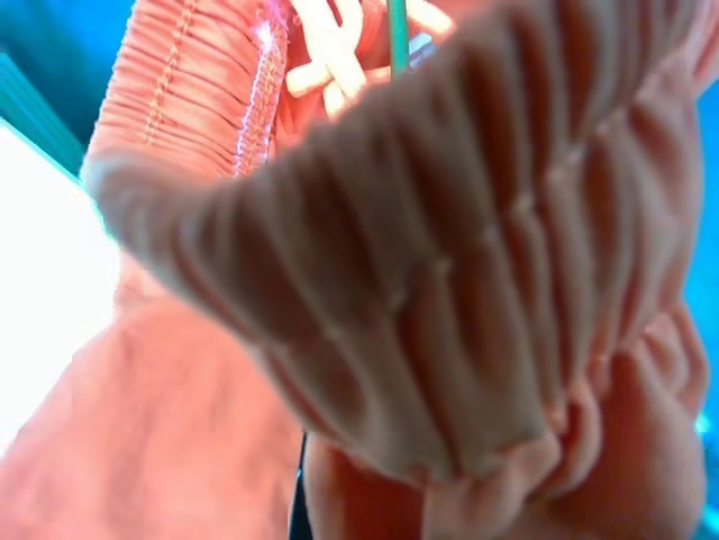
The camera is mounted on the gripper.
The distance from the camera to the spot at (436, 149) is 81mm.
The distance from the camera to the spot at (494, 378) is 92mm.
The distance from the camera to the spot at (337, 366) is 88mm.
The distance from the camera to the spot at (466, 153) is 80mm.
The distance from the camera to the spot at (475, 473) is 95mm.
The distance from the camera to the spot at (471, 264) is 84mm.
